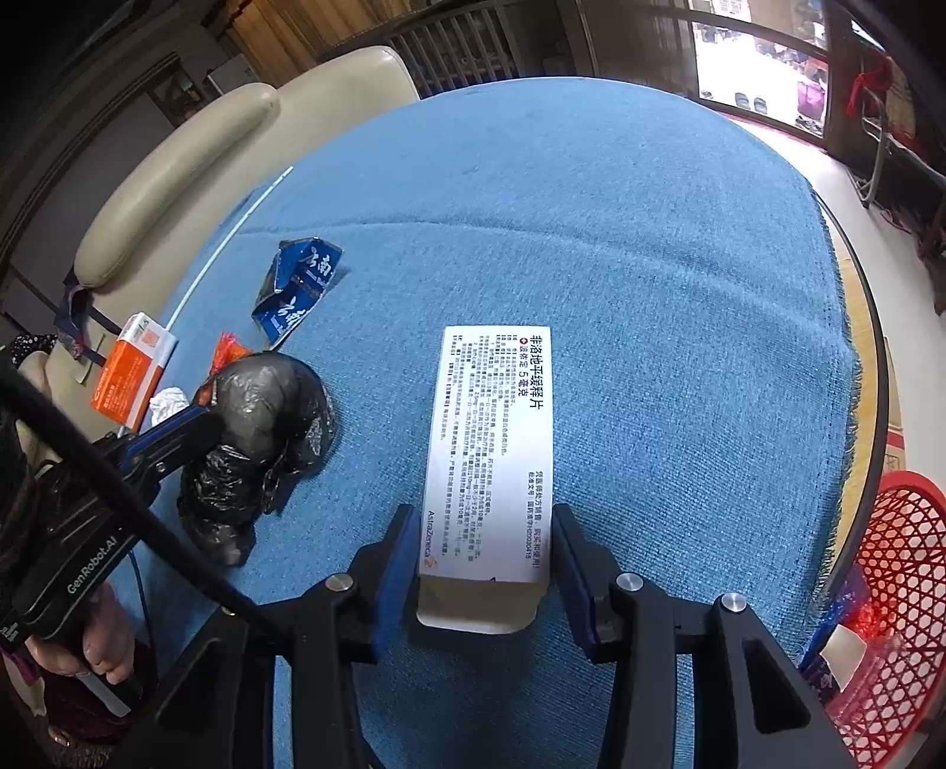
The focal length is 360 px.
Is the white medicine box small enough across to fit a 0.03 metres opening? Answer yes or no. no
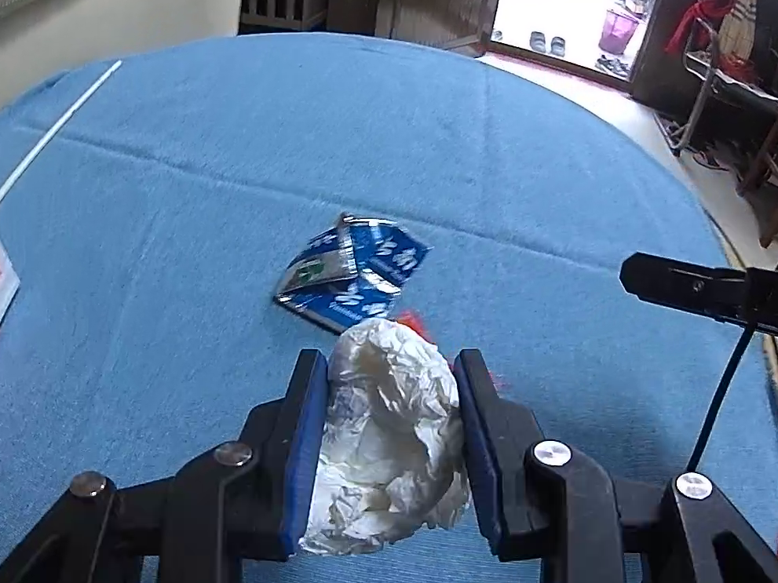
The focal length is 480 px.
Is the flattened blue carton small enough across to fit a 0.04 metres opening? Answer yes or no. no
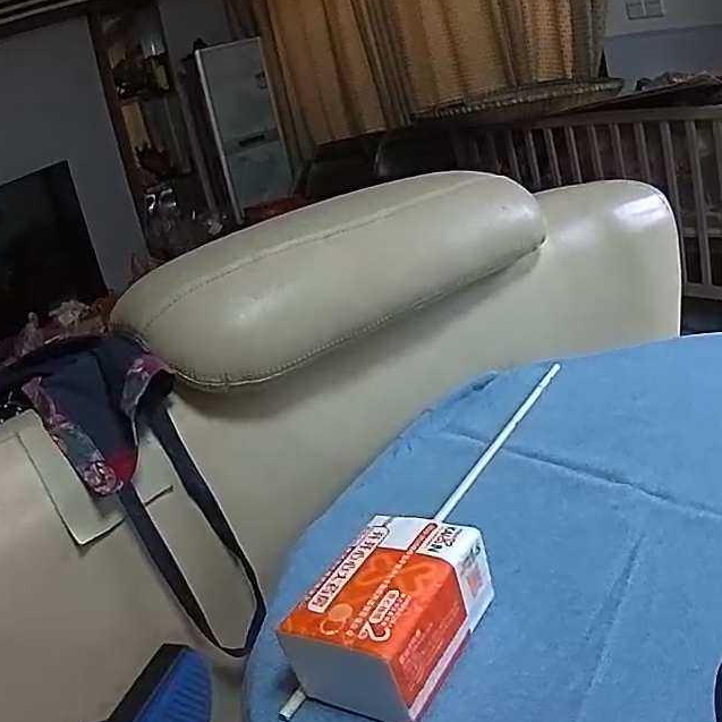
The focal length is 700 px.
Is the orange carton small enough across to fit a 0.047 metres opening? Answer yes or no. no
